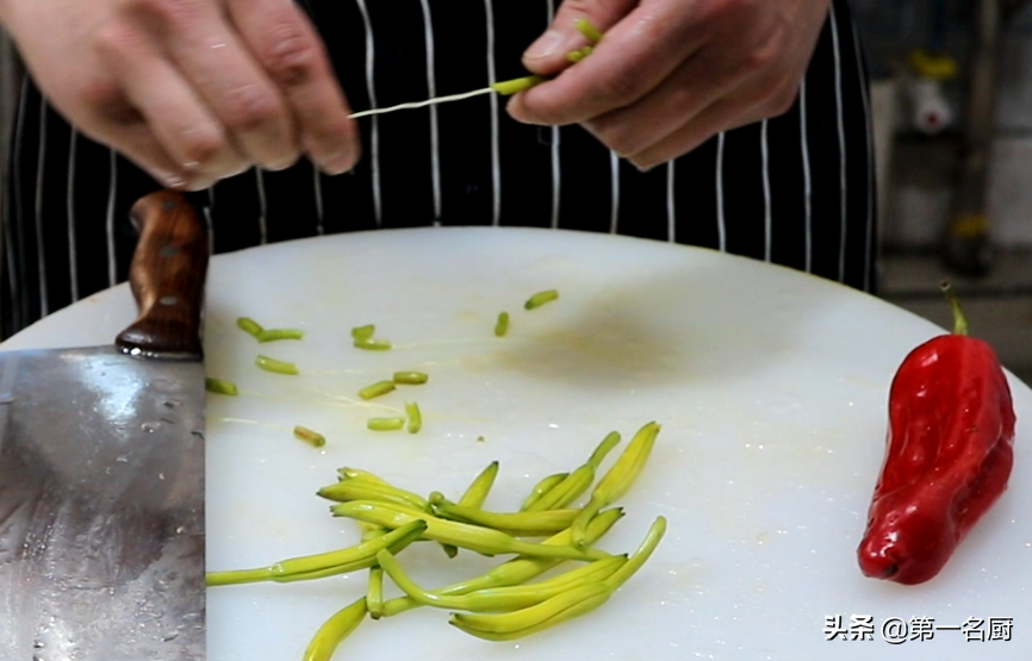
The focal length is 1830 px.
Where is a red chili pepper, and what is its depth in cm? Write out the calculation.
Pixel: (938, 455)
Edges: (902, 581), (952, 293)
Apparent span = sqrt((952 - 902)^2 + (581 - 293)^2) = 292 px
Physical span: about 12.4 cm
Distance = focal length * physical span / apparent span = 1830 * 12.4 / 292 = 77.7 cm
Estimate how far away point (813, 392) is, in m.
0.863
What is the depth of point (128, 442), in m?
0.785
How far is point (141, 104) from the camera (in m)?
0.749
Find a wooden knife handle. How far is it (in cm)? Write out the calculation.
Pixel: (167, 279)
Edges: (163, 357), (171, 191)
Apparent span = sqrt((171 - 163)^2 + (357 - 191)^2) = 166 px
Physical span: about 8.1 cm
Distance = focal length * physical span / apparent span = 1830 * 8.1 / 166 = 89.3 cm
